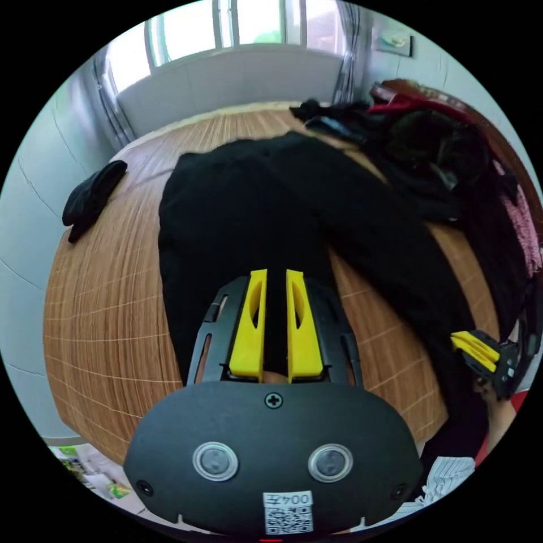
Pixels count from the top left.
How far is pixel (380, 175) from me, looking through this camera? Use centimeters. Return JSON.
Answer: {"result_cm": 38.9}
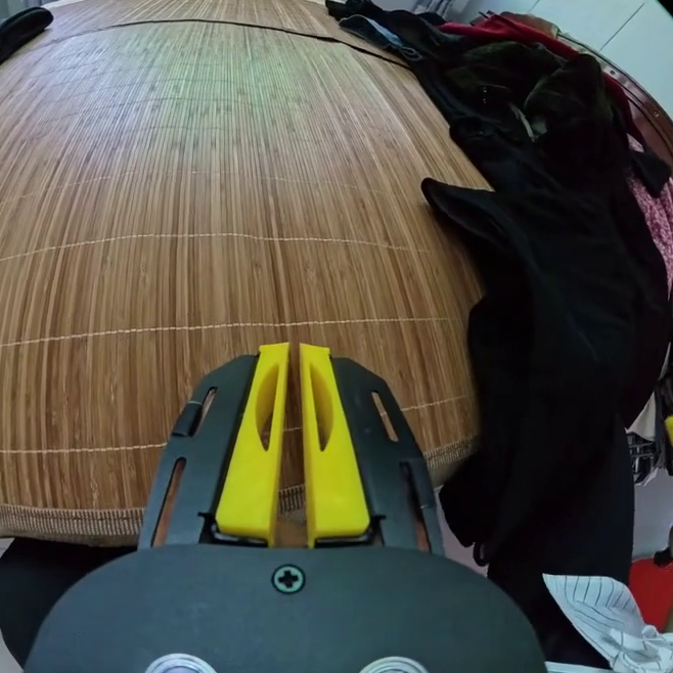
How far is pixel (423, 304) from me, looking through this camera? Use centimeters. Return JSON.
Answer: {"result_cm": 27.4}
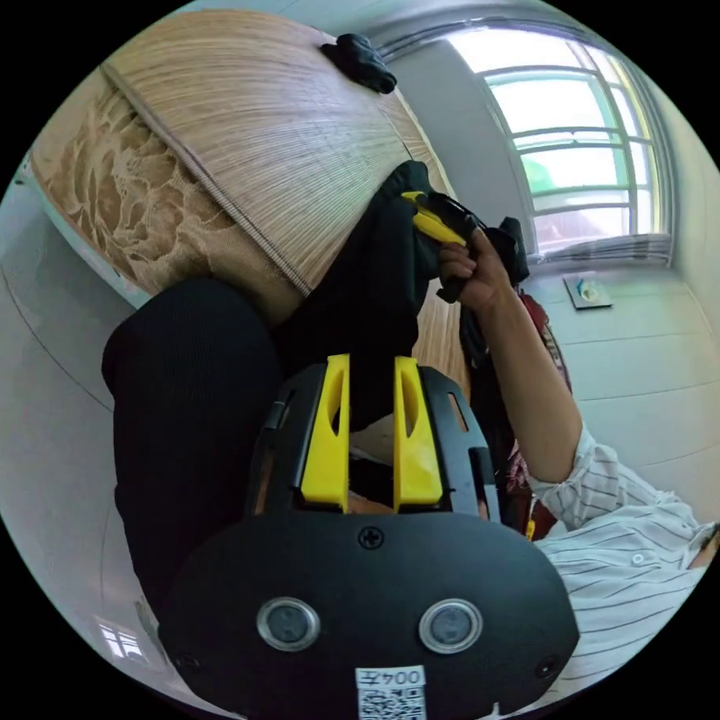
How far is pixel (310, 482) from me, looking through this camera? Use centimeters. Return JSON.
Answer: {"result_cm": 6.5}
